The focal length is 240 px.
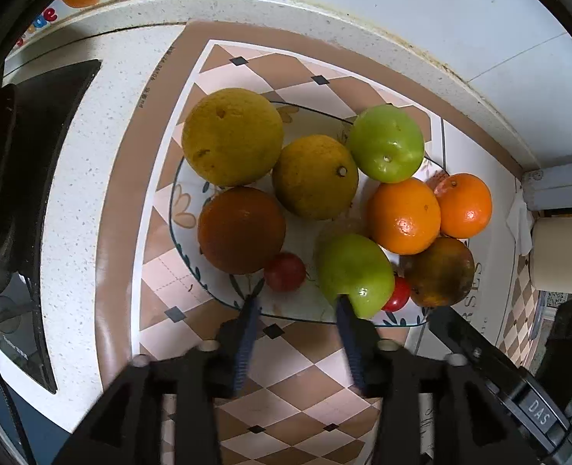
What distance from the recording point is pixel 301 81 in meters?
0.198

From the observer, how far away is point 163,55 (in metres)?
0.171

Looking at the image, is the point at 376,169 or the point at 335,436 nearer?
the point at 376,169

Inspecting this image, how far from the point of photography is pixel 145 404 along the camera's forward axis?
46mm

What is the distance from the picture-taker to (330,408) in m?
0.196

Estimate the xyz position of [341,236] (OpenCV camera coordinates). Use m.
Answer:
(0.038, 0.003, 0.160)

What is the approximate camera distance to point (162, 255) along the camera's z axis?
0.172 metres

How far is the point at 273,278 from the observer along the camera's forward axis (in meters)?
0.155

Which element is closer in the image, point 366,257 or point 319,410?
point 366,257

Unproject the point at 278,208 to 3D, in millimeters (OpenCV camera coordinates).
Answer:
(-5, -14, 142)

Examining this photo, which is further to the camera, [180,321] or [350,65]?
[350,65]

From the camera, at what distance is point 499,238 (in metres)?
0.253

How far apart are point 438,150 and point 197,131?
0.260 m

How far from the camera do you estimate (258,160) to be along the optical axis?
0.125 meters

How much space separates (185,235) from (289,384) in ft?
0.524

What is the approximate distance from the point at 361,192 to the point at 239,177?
0.374 ft

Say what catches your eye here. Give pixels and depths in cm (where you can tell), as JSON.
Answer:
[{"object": "glass plate", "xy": [186, 192]}, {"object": "brownish mottled fruit", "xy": [440, 271], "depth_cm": 15.4}, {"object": "speckled white countertop", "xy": [74, 216]}, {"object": "diamond-patterned mat", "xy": [293, 381], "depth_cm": 18.9}]

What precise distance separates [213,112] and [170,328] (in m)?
0.167
